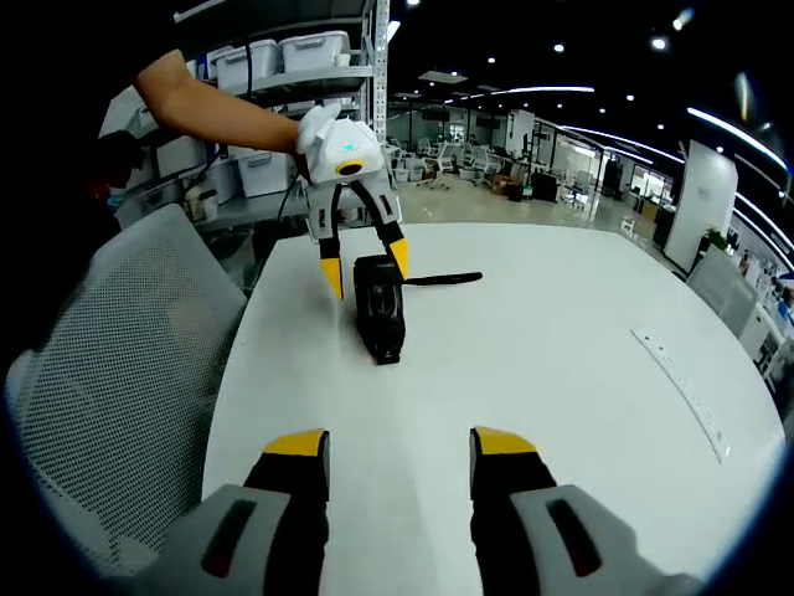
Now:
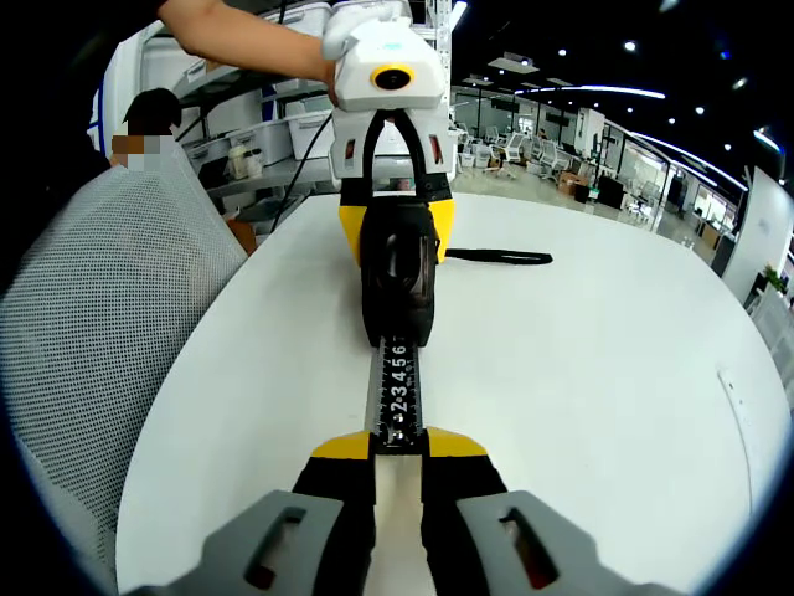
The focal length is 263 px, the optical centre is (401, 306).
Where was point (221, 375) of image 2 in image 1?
[267, 387]
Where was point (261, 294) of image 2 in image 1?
[274, 327]
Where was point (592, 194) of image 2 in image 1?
[526, 191]
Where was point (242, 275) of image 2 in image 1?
[250, 314]
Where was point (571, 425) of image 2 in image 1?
[501, 375]
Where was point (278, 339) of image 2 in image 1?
[301, 355]
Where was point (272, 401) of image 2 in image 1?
[313, 394]
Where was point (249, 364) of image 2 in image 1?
[287, 375]
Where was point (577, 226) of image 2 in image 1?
[502, 238]
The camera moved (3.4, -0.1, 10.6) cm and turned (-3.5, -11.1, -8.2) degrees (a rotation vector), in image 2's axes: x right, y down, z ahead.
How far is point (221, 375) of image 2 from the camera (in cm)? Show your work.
Same point in image 1: (267, 387)
Lens distortion: too large to triangulate
Depth ~ 15.5 cm
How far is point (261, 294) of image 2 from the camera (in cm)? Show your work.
Same point in image 1: (274, 327)
Lens distortion: too large to triangulate
Depth ~ 22.6 cm
